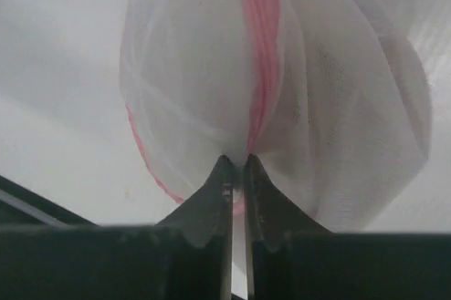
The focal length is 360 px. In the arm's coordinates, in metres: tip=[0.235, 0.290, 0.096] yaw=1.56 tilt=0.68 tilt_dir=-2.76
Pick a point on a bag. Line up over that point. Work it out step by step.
Bag: pixel (263, 51)
Going straight down, the gripper lands at: (274, 121)
Error right in the image ≈ -0.005 m
Error up in the image ≈ 0.042 m
Image right, in the arm's axes = (cos(yaw), sin(yaw)) = (cos(1.56), sin(1.56)) = (0.011, 1.000)
Image up, in the arm's axes = (-sin(yaw), cos(yaw)) = (-1.000, 0.011)
Move = error right * image right + error up * image up = -0.005 * (0.011, 1.000) + 0.042 * (-1.000, 0.011) = (-0.042, -0.005) m
Target = tip + move = (0.235, 0.290) + (-0.042, -0.005) = (0.193, 0.285) m
Length of the move = sqrt((-0.042)^2 + (-0.005)^2) = 0.042 m
Lined up already (within 0.02 m)? 0.042 >= 0.02, so no
